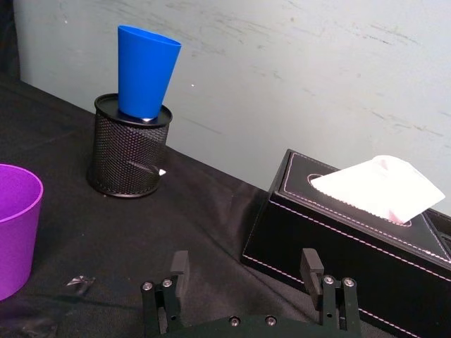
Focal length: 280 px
[request] Quick question, how long is the blue cup at pixel (148, 54)?
[reply] 92 millimetres
[request] Tell me how wide the blue cup at pixel (148, 54) is.
[reply] 51 millimetres
[request] Need to know the nearer one: the purple cup at pixel (21, 186) or the blue cup at pixel (148, 54).
[reply] the purple cup
